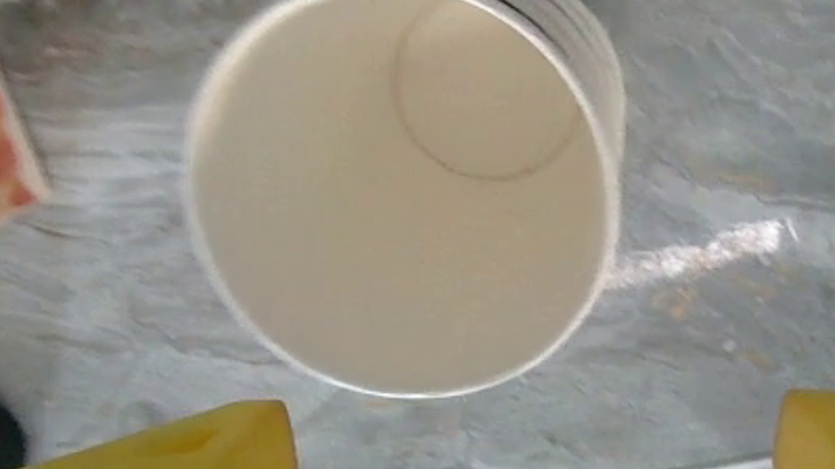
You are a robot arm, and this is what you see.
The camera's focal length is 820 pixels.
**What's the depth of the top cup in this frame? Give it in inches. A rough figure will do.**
9 inches

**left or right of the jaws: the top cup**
left

